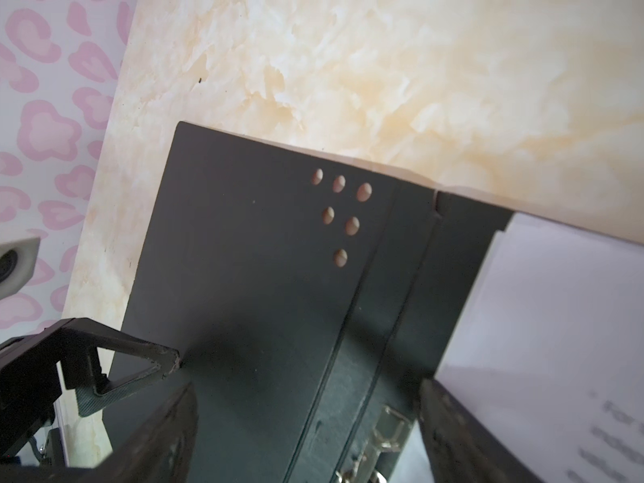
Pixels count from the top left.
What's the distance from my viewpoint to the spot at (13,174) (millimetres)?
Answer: 404 mm, roughly.
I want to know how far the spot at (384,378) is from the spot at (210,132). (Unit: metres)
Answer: 0.205 m
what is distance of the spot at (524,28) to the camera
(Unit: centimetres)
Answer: 9.8 cm.
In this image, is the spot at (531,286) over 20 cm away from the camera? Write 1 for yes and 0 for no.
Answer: 0
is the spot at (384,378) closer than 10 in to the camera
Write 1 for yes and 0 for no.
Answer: 1
